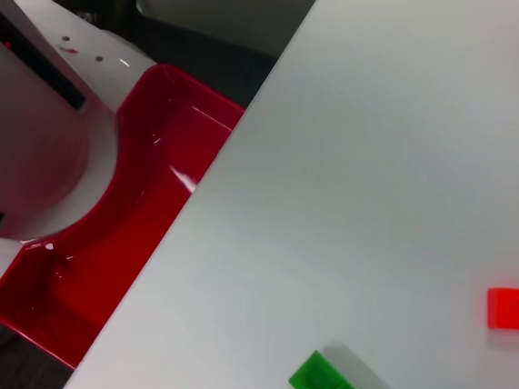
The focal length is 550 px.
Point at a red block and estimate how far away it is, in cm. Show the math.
Position in the image: (513, 308)
Edges: (512, 288), (512, 330)
Span in the image = 330 − 288 = 42 px
Physical span ≈ 1.6 cm
Distance from the camera = focal length × physical span ÷ span in the image = 550 × 1.6 ÷ 42 = 21.0 cm
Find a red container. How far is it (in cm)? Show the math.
Position in the image: (100, 264)
Edges: (27, 339), (198, 82)
Span in the image = √((198 − 27)² + (339 − 82)²) = 309 px
Physical span ≈ 37.4 cm
Distance from the camera = focal length × physical span ÷ span in the image = 550 × 37.4 ÷ 309 = 66.6 cm
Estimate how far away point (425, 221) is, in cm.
22.6
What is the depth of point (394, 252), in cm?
22.4
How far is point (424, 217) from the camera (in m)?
0.227
